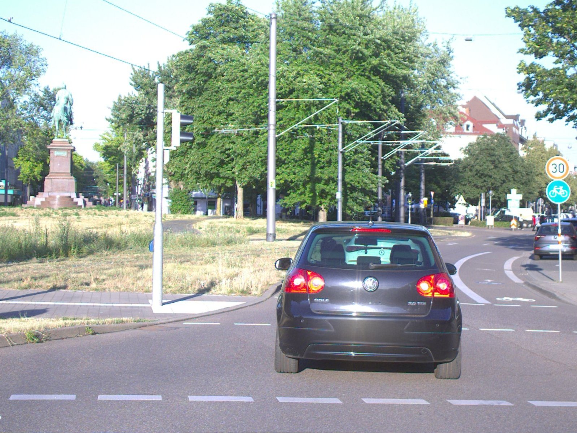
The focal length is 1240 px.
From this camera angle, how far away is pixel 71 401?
31.2 ft

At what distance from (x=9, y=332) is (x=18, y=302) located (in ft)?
17.0

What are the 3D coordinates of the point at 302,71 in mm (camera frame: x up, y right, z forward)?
(8841, 854, 75770)

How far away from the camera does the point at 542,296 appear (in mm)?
26279

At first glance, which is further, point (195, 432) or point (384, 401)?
point (384, 401)

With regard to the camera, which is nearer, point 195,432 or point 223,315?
point 195,432

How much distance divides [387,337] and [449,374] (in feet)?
2.72

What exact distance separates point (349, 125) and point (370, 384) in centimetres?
6677

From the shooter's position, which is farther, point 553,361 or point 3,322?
point 3,322

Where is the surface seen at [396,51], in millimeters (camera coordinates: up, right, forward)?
(10269, 6772, 77566)

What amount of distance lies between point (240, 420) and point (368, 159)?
229ft

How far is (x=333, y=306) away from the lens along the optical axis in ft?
35.1

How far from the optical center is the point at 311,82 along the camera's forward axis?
75.2 m

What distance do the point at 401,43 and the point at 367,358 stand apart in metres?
68.2

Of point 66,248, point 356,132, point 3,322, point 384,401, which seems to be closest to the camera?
point 384,401

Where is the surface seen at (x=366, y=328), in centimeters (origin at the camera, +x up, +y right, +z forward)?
(-96, 67, 1063)

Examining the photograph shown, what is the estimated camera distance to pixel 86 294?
69.2 feet

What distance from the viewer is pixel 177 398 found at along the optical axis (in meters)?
9.70

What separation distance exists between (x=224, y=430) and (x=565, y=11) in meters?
33.5

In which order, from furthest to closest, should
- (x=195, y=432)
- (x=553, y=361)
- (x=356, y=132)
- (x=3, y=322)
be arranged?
(x=356, y=132) > (x=3, y=322) > (x=553, y=361) > (x=195, y=432)

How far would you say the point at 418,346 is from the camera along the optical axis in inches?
414

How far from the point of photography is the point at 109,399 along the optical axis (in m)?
9.58

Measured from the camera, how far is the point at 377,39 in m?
76.1
